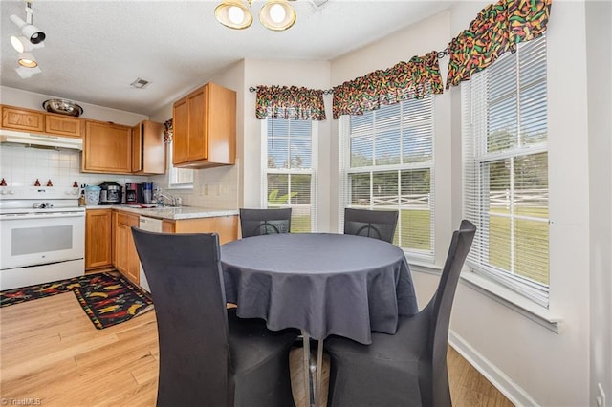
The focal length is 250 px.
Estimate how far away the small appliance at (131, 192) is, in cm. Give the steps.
Edges: (131, 182), (131, 204)
Physical span ~ 37.0 cm
Span in the image = 204 - 182 = 22 px
Depth = focal length * physical span / span in the image = 250 * 37.0 / 22 = 420.5 cm
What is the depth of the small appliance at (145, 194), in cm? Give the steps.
Edges: (144, 182), (144, 204)
Physical span ~ 38.8 cm
Span in the image = 204 - 182 = 22 px
Depth = focal length * physical span / span in the image = 250 * 38.8 / 22 = 440.9 cm
